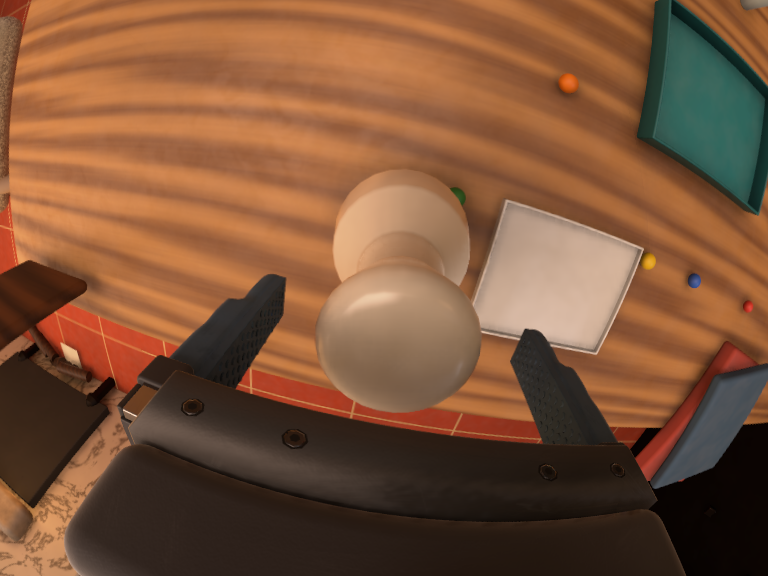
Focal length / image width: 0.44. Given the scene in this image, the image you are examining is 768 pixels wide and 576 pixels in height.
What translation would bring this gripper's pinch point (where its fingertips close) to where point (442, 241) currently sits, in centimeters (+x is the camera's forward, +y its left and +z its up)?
(4.0, -2.4, 4.2)

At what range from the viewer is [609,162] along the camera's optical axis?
276mm

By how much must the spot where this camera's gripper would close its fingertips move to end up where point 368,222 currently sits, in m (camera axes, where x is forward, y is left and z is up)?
(0.044, 0.019, 0.054)

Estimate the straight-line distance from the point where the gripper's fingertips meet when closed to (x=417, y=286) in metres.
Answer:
0.048

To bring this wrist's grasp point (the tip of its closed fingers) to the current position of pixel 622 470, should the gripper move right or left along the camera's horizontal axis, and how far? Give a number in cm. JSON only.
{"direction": "right", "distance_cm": 4.5}

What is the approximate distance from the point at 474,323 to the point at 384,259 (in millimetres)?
50

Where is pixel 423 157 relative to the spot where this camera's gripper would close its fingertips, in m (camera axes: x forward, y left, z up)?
(0.140, -0.026, 0.134)

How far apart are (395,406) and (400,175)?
0.165 meters

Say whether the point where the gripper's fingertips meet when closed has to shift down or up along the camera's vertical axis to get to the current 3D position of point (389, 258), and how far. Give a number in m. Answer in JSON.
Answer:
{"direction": "up", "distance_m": 0.028}

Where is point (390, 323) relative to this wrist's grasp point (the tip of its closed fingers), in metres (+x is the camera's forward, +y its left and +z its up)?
(-0.042, 0.007, 0.004)

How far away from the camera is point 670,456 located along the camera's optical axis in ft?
1.279

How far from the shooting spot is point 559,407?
0.104 meters

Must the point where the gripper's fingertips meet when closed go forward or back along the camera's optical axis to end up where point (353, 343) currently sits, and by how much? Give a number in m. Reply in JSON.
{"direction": "back", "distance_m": 0.038}

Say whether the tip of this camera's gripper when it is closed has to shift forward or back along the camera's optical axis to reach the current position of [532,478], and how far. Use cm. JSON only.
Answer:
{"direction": "back", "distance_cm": 9.7}

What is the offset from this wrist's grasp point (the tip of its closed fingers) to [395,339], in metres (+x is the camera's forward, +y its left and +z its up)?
(-0.039, 0.006, -0.002)

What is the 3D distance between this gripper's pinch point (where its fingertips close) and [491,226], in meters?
0.201

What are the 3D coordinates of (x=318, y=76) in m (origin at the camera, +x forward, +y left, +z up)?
(0.266, 0.060, 0.194)

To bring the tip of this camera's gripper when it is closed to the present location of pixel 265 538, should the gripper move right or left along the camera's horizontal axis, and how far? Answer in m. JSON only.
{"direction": "left", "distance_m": 0.026}

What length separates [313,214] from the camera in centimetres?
31.9
